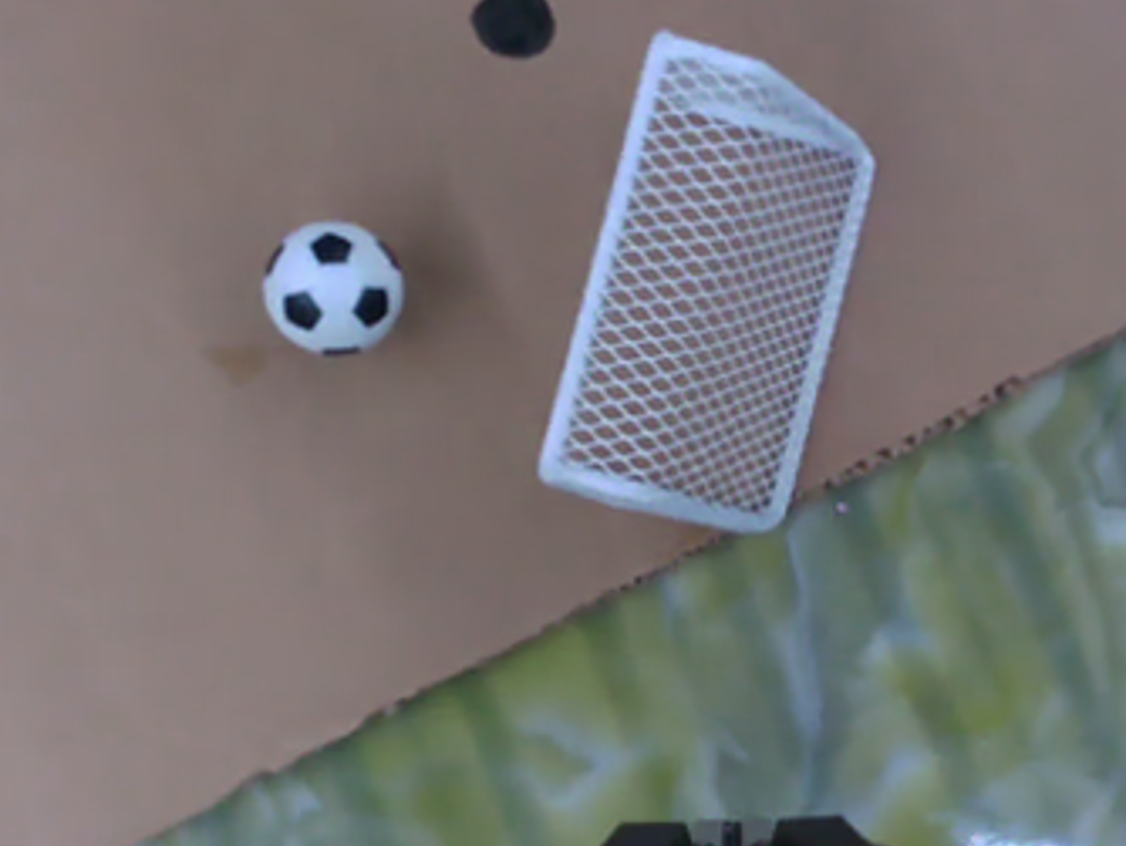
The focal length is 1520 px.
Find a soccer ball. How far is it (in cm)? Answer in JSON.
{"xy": [332, 288], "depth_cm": 39.5}
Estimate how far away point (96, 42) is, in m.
0.43
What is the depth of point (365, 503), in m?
0.43
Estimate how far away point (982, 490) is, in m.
0.44
